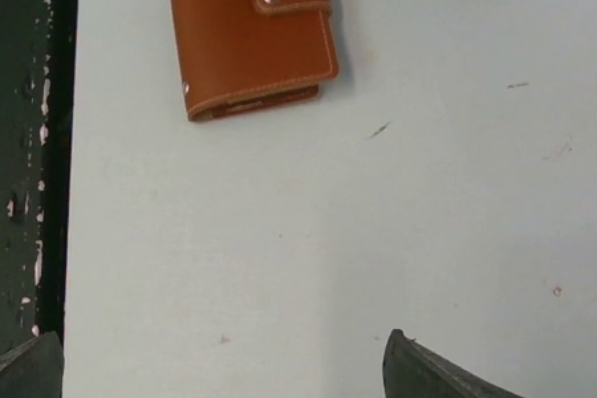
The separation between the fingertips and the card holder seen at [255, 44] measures 7.8 in.
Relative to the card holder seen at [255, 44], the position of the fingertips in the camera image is lower.
